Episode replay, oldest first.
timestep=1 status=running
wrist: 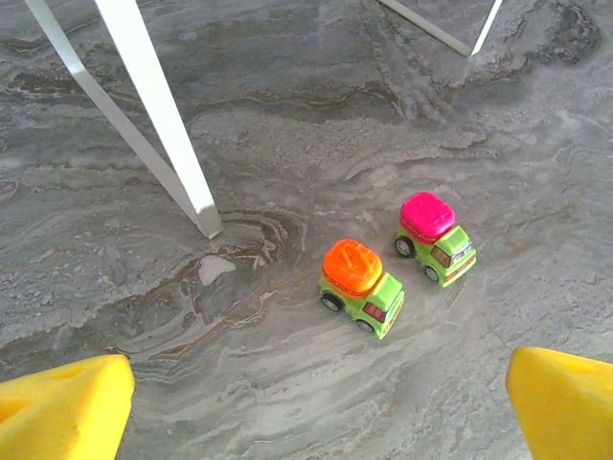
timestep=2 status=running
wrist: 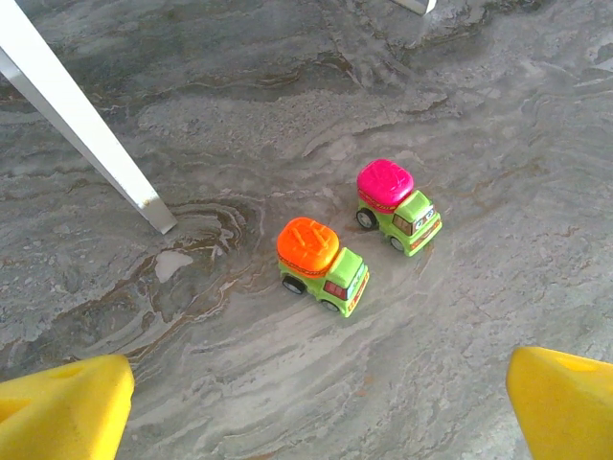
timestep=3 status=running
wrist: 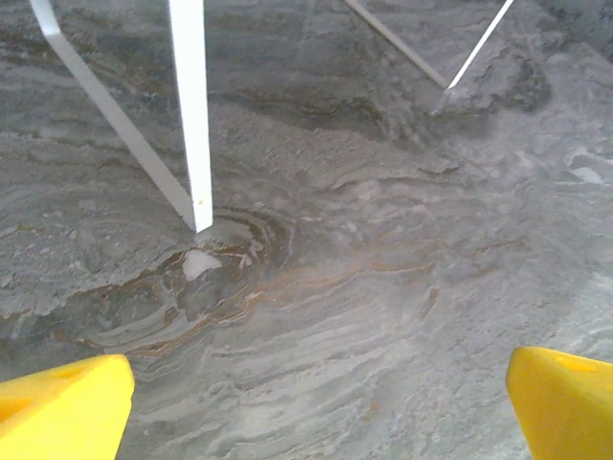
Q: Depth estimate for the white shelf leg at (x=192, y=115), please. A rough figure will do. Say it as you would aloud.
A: one hundred fifty-two millimetres
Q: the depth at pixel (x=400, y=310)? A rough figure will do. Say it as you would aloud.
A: two hundred thirty-nine millimetres
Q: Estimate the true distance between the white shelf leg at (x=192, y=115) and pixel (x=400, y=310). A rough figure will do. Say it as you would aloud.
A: one hundred sixty-seven millimetres
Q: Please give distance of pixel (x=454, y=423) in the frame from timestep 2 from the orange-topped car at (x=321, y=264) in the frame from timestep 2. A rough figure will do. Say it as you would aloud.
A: one hundred millimetres
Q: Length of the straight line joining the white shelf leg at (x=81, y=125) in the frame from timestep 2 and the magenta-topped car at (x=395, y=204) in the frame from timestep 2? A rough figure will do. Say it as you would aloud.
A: one hundred forty-nine millimetres
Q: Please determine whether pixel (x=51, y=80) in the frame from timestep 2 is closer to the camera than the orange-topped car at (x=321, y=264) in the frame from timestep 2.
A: yes
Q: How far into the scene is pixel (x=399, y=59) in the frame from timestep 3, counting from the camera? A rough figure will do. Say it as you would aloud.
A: three hundred seventy-six millimetres
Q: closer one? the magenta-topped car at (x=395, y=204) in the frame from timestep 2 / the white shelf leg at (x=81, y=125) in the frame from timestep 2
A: the white shelf leg
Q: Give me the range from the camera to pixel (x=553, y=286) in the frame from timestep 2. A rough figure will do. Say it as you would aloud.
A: two hundred ten millimetres
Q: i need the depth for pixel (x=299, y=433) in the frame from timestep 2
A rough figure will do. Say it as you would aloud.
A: one hundred seventy-eight millimetres
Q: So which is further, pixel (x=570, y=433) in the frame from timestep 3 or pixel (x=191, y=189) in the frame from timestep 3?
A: pixel (x=191, y=189) in the frame from timestep 3
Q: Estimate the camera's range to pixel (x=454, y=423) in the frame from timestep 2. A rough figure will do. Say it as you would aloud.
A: one hundred seventy-nine millimetres
